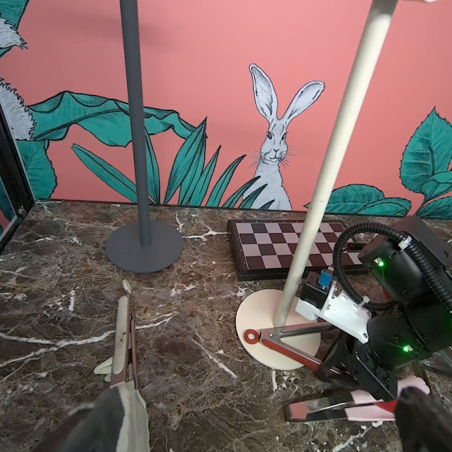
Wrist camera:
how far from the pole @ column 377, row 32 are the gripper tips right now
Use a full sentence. The distance from the fingertips to the pole @ column 377, row 32 is 26.5 cm.
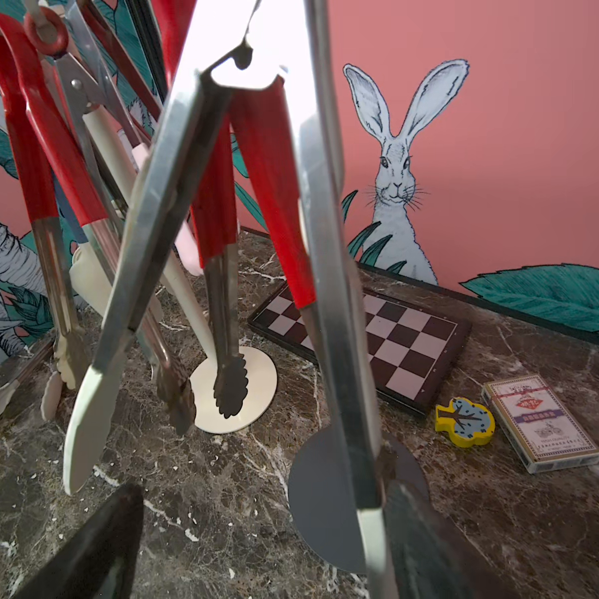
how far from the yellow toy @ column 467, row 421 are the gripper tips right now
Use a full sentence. The distance from the fingertips to the yellow toy @ column 467, row 421 is 35.5 cm.
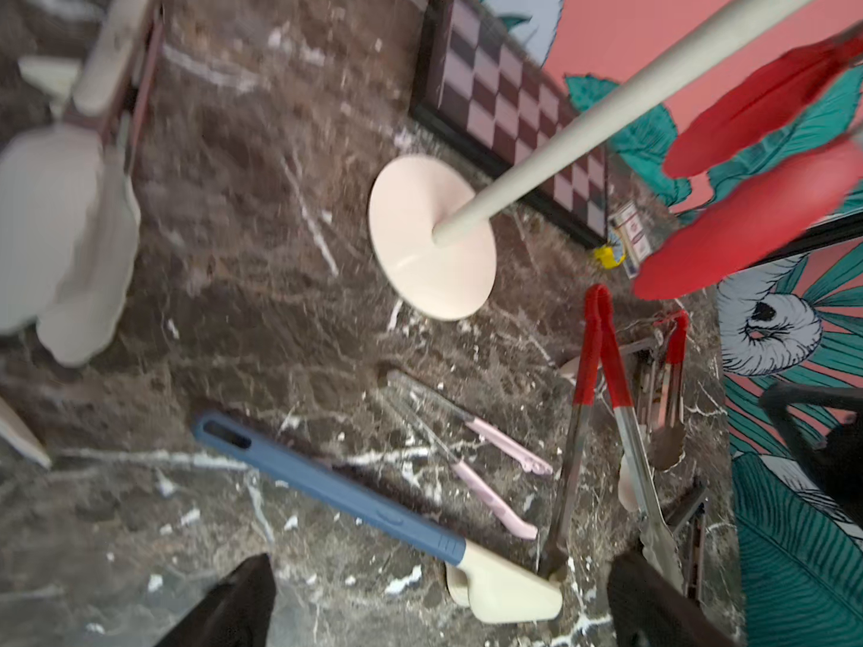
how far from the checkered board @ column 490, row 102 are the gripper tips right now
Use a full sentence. The distance from the fingertips to the checkered board @ column 490, row 102 is 40.5 cm.
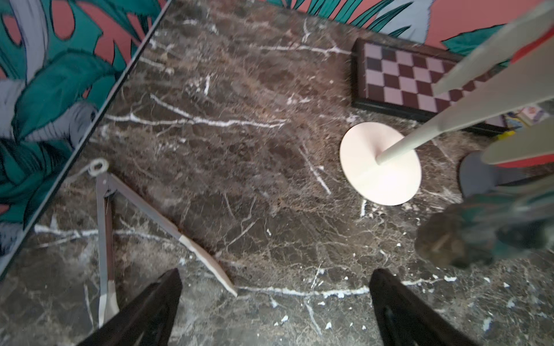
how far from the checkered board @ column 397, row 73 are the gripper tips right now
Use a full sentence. The distance from the fingertips to the checkered board @ column 397, row 73 is 41.6 cm.
